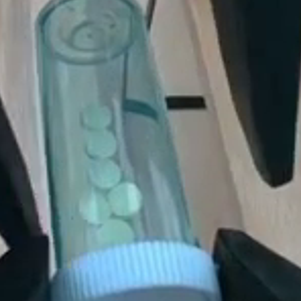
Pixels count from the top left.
Input: Which has the larger distance to the camera, the pale teal bottle at x=104, y=147 or the point at x=175, y=104? Use a full sentence.
Output: Depth comparison of the pale teal bottle at x=104, y=147 and the point at x=175, y=104: the farther is the point at x=175, y=104.
Input: Of the point at x=261, y=204 and the point at x=19, y=194, which is a longer way from the camera? Use a full sentence.
Output: In this photo, of the point at x=261, y=204 and the point at x=19, y=194, the more distant one is the point at x=261, y=204.
Input: Compute the depth of the point at x=84, y=175 in camera coordinates. Use a full sentence.
Output: The point at x=84, y=175 appears at a camera distance of 11.1 cm.
